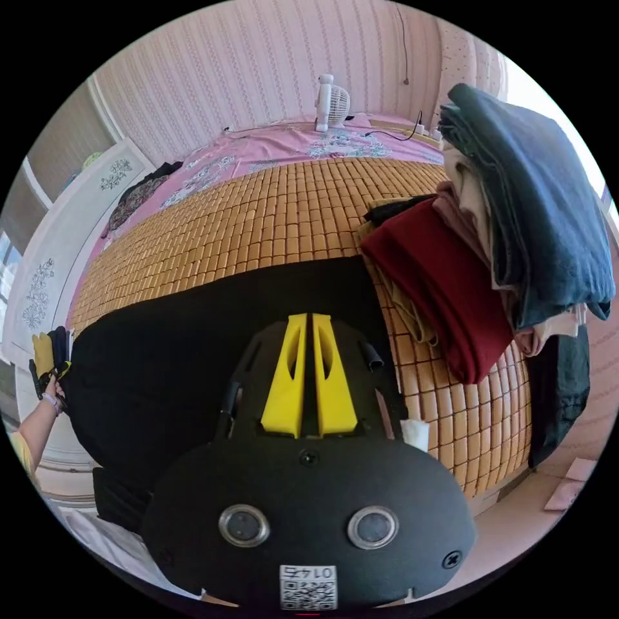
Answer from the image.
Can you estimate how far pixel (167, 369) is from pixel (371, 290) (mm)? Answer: 388
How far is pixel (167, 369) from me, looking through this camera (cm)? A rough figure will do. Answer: 27
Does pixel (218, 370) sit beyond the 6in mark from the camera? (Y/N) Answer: Y
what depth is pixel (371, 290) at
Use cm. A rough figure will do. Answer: 27
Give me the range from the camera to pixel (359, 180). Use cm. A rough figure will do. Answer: 40
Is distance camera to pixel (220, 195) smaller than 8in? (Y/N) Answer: N
